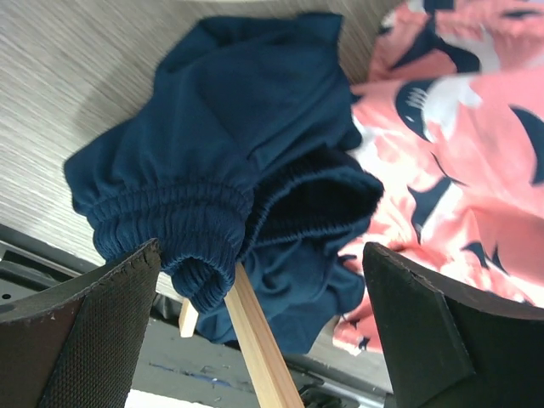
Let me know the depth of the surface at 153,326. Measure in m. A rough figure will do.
Maybe 0.36 m.
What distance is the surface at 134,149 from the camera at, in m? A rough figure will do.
0.19 m, roughly.
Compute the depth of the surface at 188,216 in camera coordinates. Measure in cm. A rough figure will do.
That's 17 cm.
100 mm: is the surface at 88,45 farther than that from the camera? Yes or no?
Yes
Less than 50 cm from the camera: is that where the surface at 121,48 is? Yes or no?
Yes
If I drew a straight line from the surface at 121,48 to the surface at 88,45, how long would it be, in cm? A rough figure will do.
2 cm
